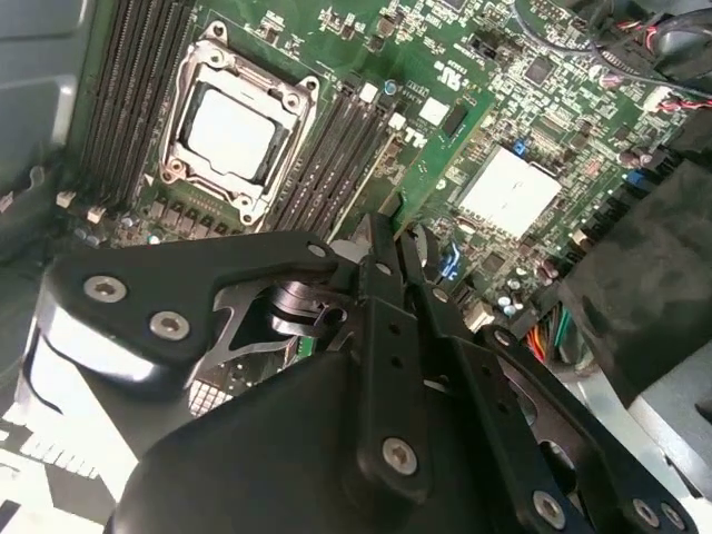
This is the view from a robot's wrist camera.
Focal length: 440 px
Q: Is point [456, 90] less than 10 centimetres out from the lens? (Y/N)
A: N.
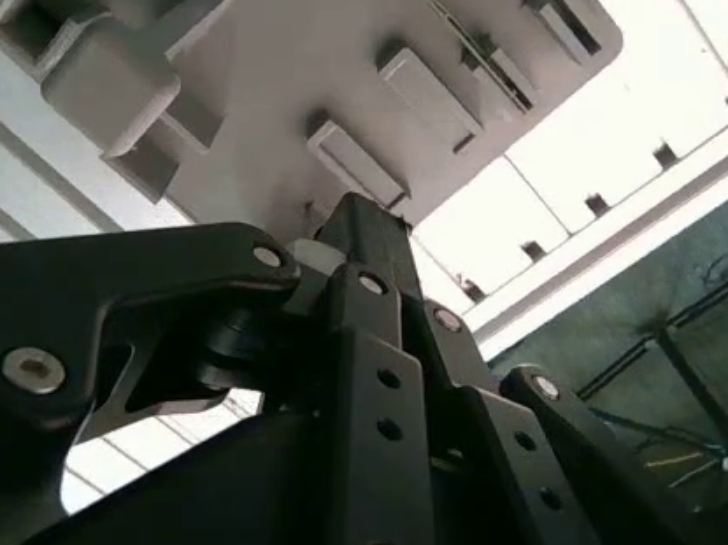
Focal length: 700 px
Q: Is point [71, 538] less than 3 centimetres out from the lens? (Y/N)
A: N.
